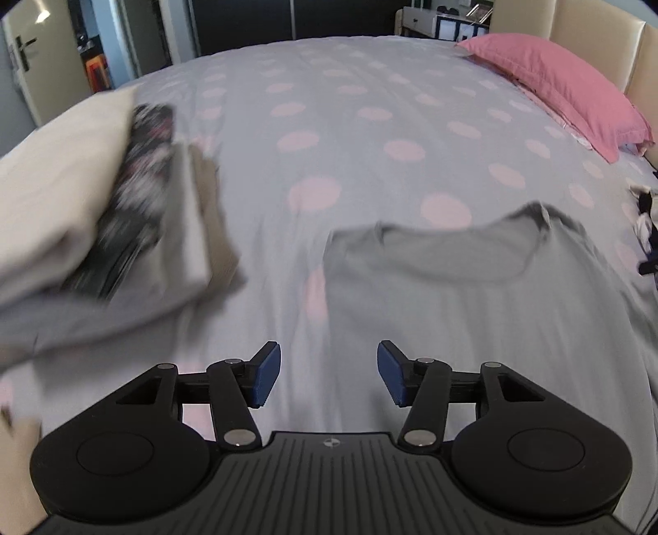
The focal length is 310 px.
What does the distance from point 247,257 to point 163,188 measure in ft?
0.43

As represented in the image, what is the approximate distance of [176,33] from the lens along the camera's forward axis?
1.49 meters

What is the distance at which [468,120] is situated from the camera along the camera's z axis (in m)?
0.56

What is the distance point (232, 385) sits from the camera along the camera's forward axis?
0.08 m

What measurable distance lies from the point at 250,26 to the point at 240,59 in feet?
4.25

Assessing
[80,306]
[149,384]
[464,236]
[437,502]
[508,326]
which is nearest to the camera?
[437,502]

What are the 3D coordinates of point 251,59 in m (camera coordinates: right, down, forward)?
(-0.285, -0.763, 0.892)

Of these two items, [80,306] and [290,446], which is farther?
[80,306]

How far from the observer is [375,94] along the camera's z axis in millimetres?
623

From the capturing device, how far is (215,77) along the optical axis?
770 mm

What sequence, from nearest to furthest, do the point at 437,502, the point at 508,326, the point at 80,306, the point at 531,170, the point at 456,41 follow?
the point at 437,502
the point at 80,306
the point at 508,326
the point at 531,170
the point at 456,41

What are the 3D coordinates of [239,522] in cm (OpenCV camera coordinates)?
(-1.5, 4.1, 3.5)

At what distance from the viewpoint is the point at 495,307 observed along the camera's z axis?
0.952 ft

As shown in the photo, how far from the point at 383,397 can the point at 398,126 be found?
474mm

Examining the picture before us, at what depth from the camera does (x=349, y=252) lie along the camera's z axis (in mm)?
334

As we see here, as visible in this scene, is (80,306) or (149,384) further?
(80,306)

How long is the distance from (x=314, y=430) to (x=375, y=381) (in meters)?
0.07

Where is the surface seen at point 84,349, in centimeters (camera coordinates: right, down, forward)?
(-27.7, 9.0, 25.4)

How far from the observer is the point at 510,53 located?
74.7cm

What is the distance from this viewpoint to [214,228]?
287 mm

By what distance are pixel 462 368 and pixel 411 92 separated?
66.2 centimetres

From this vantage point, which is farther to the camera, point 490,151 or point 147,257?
point 490,151

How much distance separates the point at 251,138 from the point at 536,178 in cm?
51.7
